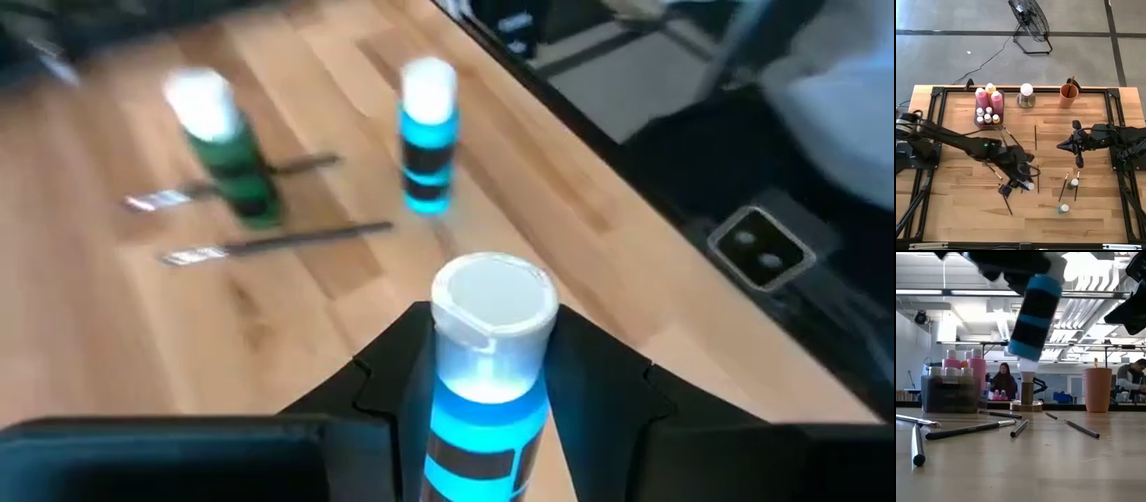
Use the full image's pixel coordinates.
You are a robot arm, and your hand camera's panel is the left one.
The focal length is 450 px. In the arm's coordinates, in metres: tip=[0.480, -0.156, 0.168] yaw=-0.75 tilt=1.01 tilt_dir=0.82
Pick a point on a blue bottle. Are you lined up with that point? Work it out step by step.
Blue bottle: at (481, 364)
Spot straight below the gripper: (491, 332)
Offset right in the image ≈ -0.004 m
Offset up in the image ≈ -0.013 m
Image right, in the arm's axes = (cos(yaw), sin(yaw)) = (cos(-0.75), sin(-0.75)) = (0.732, -0.682)
Image up, in the arm's axes = (-sin(yaw), cos(yaw)) = (0.682, 0.732)
Move = offset right · image right + offset up · image up = -0.004 · (0.732, -0.682) + (-0.013) · (0.682, 0.732) = (-0.012, -0.007) m
New position = tip + move = (0.480, -0.156) + (-0.012, -0.007) = (0.468, -0.163) m
Length of the move = √((-0.012)² + (-0.007)²) = 0.014 m
Lined up (within 0.02 m)? 0.014 < 0.02, so yes
